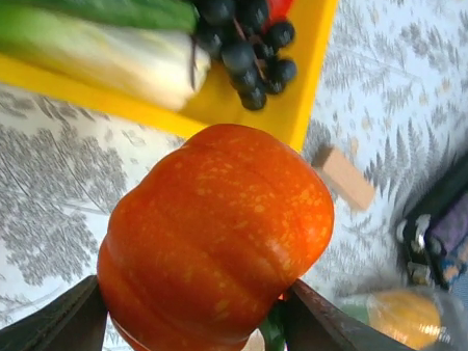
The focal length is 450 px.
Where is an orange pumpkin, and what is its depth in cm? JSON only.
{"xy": [222, 225], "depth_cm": 11.7}
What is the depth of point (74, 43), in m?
0.230
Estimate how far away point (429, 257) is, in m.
0.457
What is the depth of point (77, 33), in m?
0.228
